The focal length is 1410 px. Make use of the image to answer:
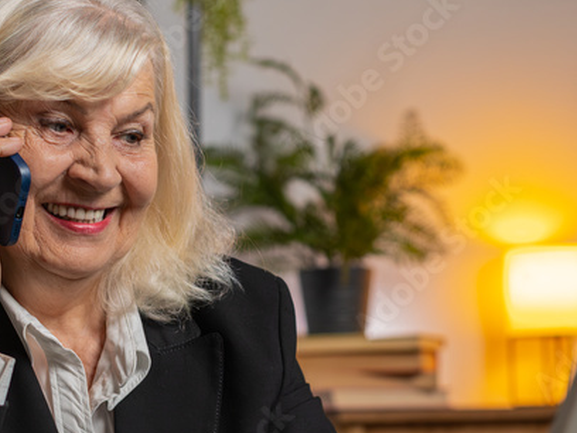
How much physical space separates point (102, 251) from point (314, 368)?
142 centimetres

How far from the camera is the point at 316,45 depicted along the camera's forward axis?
348 centimetres

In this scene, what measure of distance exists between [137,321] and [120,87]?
263 millimetres

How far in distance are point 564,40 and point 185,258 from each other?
2218mm

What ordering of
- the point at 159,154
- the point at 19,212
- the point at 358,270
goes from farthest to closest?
the point at 358,270
the point at 159,154
the point at 19,212

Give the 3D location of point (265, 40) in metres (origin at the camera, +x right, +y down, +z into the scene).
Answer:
(-0.06, -0.42, 3.44)

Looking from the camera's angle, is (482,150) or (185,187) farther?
(482,150)

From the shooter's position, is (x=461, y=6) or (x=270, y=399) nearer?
(x=270, y=399)

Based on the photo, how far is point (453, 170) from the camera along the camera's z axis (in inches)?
136

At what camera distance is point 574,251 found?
3.40m

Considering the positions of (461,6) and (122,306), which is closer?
(122,306)

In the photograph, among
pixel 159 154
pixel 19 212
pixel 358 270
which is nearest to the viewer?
pixel 19 212

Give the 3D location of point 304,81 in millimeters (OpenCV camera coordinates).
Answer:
(39, -327, 3458)

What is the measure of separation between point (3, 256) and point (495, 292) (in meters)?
2.13

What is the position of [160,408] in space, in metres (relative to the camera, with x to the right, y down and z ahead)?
(-0.14, 0.21, 1.52)

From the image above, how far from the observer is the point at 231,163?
323cm

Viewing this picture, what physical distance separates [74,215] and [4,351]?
19 cm

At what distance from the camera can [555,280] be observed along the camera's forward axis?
133 inches

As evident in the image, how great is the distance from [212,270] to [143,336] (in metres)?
0.17

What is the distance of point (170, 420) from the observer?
4.98ft

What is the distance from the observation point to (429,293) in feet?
11.5

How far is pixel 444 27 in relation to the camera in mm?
3604

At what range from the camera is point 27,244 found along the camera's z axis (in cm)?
154
